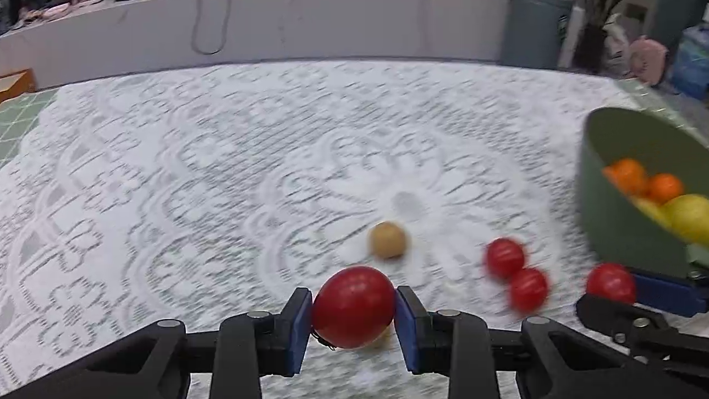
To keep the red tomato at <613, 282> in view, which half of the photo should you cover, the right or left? left
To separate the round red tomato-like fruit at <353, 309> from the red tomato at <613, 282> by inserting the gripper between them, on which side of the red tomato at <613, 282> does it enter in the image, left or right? left
